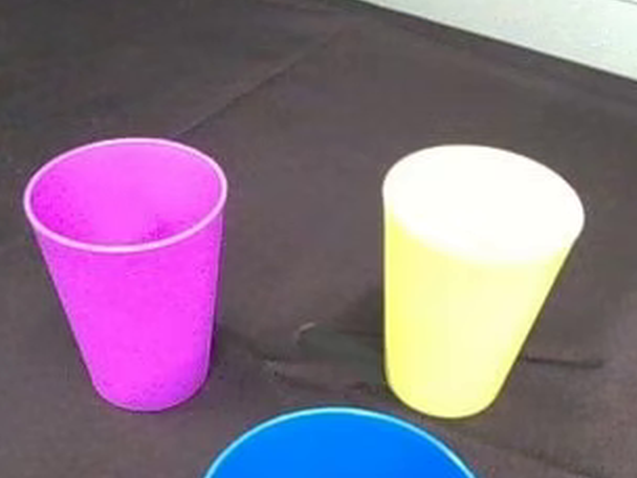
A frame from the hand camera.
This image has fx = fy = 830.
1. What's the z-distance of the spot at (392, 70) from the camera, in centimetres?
About 52.9 centimetres.
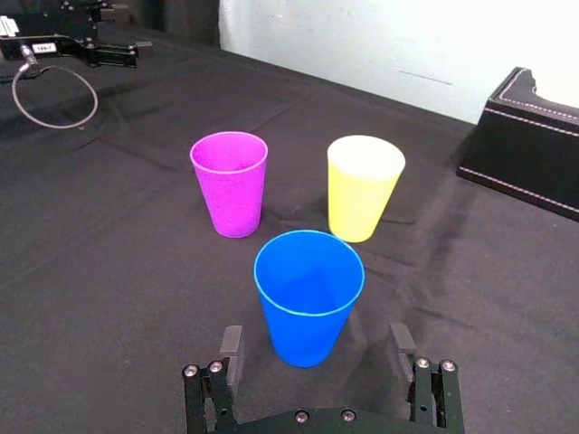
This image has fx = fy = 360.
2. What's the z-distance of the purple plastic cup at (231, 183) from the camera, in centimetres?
About 27.9 centimetres.
